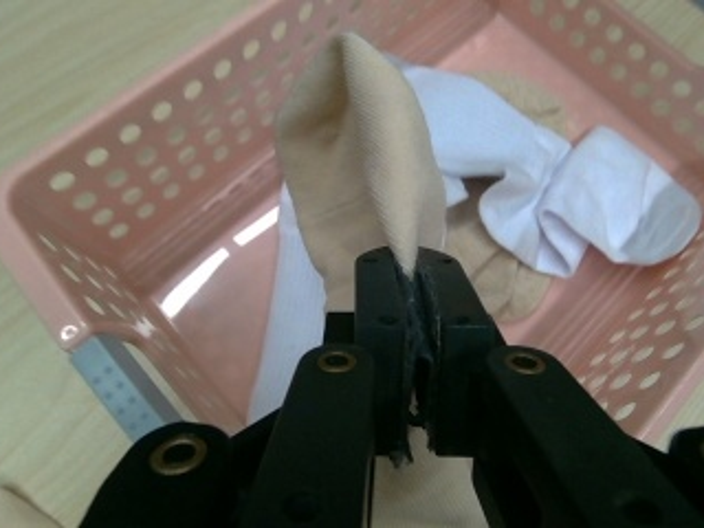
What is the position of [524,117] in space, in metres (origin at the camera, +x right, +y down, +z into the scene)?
(0.093, -0.079, 0.254)

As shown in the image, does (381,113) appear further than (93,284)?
No

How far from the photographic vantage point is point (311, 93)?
0.455 ft

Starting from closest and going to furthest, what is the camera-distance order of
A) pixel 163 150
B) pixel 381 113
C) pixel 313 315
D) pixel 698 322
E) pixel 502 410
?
pixel 502 410, pixel 381 113, pixel 698 322, pixel 163 150, pixel 313 315

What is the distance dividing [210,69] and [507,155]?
0.142 meters

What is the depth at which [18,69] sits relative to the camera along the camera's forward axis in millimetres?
271

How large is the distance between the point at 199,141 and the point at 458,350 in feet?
0.576

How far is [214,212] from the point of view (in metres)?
0.248

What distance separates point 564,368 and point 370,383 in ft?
0.097

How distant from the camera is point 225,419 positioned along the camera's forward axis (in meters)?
0.203

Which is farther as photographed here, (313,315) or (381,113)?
(313,315)

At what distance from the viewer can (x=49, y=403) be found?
22.2 cm

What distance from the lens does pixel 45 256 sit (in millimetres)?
159

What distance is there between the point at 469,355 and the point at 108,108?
0.521 feet

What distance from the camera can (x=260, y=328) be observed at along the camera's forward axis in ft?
0.764

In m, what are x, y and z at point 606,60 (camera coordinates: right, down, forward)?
(0.142, -0.114, 0.262)

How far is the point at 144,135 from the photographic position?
0.190 meters

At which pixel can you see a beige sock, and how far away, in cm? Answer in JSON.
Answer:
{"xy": [364, 174], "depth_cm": 13.0}
